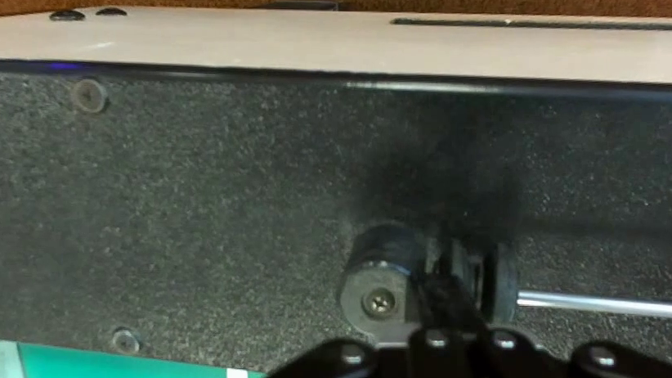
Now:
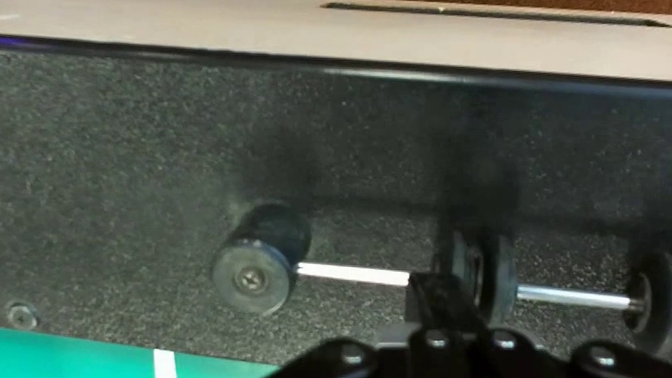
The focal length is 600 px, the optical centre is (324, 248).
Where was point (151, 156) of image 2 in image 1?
[264, 179]
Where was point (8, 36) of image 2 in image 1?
[123, 64]
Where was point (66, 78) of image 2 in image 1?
[182, 104]
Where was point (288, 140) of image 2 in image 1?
[407, 159]
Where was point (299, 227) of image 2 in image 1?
[420, 248]
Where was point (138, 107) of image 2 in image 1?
[253, 131]
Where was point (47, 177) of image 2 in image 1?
[157, 202]
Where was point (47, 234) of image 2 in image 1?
[154, 258]
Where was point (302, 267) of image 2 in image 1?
hidden
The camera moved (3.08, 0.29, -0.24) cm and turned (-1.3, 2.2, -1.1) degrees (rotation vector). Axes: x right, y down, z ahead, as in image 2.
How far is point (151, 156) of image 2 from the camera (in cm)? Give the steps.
Same point in image 1: (264, 179)
Lens distortion: small
With the camera's turn undone = (264, 179) rotated by (1.3, -2.2, 1.1) degrees = (242, 163)
Disparity in x = 242 - 151 = 91 px
Pixels from centre = 242 - 324 = -82 px
Depth = (focal length * move right - pixels from centre * move ahead) / disparity = (600 * 3.08 - (-82) * (-0.24)) / 91 = (1848 - 19.68) / 91 = 1828.32 / 91 = 20.1 cm
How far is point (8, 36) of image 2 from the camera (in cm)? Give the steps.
Same point in image 1: (123, 64)
Lens distortion: small
With the camera's turn undone = (123, 64) rotated by (1.3, -2.2, 1.1) degrees = (99, 42)
Disparity in x = 99 - 8 = 91 px
Pixels from centre = 99 - 324 = -225 px
Depth = (focal length * move right - pixels from centre * move ahead) / disparity = (600 * 3.08 - (-225) * (-0.24)) / 91 = (1848 - 54) / 91 = 1794 / 91 = 19.7 cm
